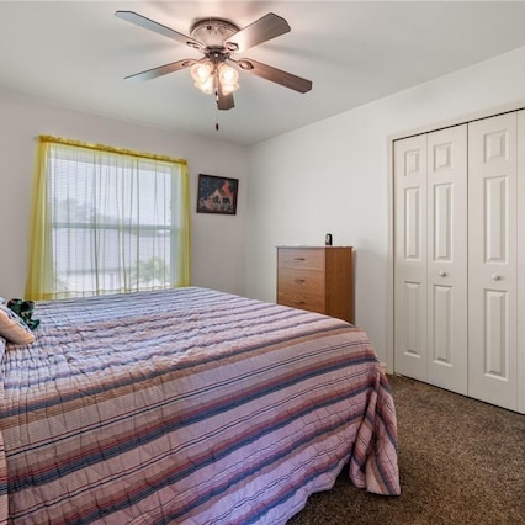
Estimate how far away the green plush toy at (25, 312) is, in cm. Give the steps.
Edge pixels: (12, 298), (39, 325)
Real size ≈ 20.6 cm
Size in pixels = √((39 − 12)² + (325 − 298)²) = 38 px
Focal length ≈ 330 px
Depth = focal length × real size / size in pixels = 330 × 20.6 / 38 = 178.9 cm
